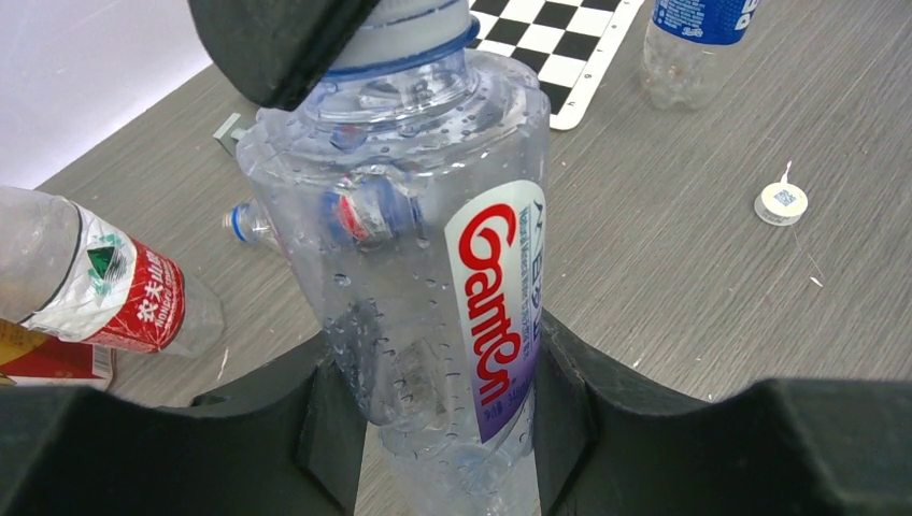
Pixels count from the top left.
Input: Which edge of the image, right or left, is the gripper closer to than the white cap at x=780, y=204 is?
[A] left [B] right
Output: [A] left
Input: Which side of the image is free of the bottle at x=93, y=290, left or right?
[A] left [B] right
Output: [B] right
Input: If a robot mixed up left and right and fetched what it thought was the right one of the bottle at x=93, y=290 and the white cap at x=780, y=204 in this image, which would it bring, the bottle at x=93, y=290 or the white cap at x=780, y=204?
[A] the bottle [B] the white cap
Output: [A] the bottle
